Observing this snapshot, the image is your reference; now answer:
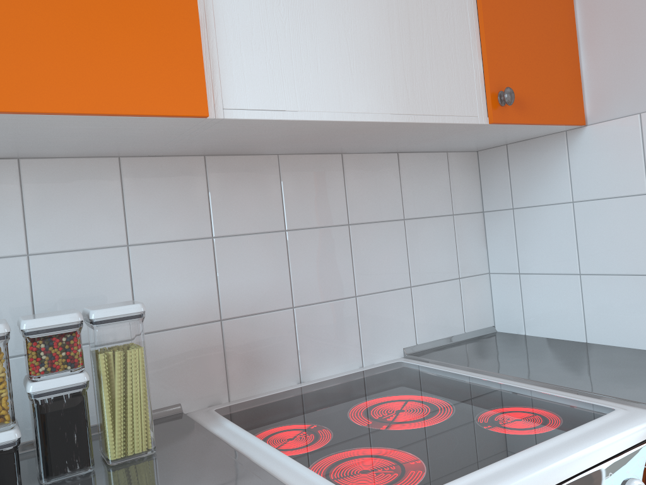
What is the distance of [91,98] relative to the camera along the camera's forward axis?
2.59 feet

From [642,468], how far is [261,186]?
35.9 inches

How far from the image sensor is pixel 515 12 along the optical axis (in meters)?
1.27

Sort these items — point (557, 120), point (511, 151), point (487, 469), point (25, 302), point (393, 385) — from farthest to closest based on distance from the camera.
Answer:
point (511, 151) > point (557, 120) > point (393, 385) > point (25, 302) > point (487, 469)

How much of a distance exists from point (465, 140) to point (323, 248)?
1.51 ft

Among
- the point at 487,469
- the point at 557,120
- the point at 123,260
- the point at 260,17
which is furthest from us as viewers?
the point at 557,120

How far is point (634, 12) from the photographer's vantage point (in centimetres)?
127

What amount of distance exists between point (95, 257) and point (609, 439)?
97cm

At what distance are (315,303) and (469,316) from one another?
54 centimetres

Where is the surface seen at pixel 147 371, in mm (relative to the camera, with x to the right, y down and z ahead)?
(-273, 233, 961)

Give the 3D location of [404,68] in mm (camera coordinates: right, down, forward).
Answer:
(195, -332, 1107)

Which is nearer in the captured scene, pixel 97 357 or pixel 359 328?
pixel 97 357

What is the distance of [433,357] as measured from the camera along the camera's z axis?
145 cm

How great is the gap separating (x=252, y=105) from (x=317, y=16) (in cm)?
22

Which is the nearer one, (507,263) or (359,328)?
(359,328)

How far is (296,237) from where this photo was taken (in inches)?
53.7

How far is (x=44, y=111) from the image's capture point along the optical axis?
76 cm

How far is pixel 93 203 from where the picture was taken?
1.13 m

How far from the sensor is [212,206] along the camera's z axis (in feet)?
4.12

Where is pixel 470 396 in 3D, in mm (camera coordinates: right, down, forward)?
(326, 316, 1105)

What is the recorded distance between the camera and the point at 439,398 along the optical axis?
1.11 m

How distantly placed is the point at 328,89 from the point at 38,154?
1.82 feet
